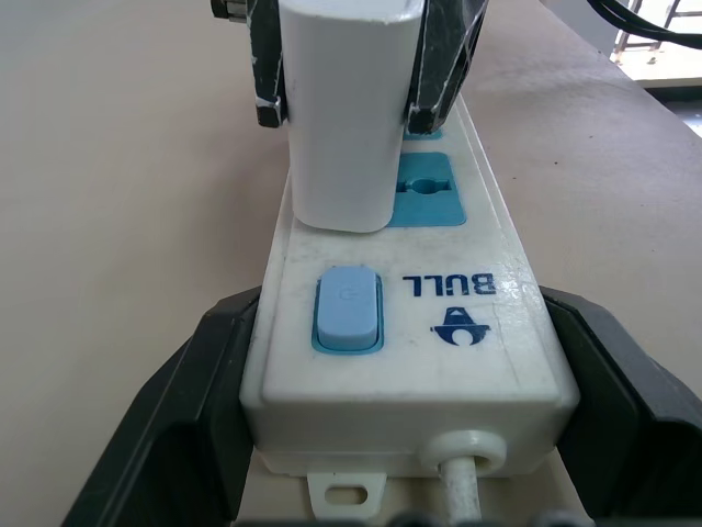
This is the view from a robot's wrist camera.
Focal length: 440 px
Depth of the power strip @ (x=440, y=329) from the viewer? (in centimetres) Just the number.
8.1
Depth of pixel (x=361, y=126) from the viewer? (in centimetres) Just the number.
8.0
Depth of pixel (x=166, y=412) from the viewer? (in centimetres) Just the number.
6.1
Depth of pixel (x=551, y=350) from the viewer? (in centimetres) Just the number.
7.6
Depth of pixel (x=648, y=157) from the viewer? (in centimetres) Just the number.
19.0
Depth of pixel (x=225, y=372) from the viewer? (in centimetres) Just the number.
6.8
